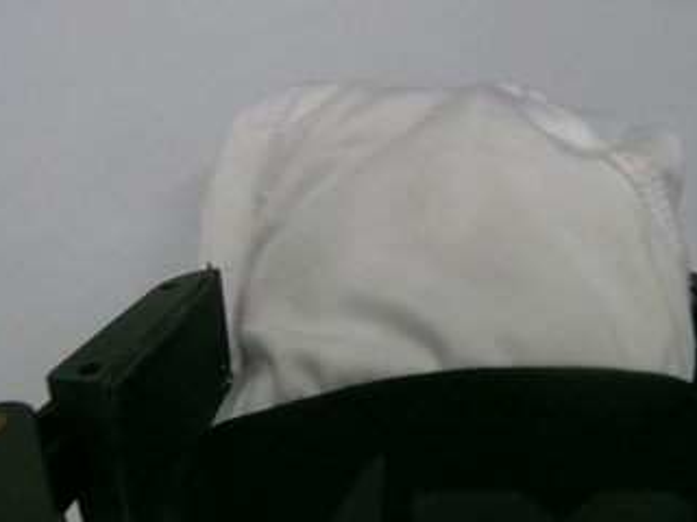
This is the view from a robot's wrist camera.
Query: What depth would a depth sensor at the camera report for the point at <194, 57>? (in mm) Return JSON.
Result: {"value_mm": 220}
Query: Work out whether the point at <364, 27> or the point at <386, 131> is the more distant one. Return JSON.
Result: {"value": "point at <364, 27>"}
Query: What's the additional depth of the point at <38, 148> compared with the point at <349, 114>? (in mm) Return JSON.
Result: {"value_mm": 103}
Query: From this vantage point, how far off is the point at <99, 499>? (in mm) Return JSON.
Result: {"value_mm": 65}
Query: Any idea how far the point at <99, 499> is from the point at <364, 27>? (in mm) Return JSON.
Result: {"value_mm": 229}
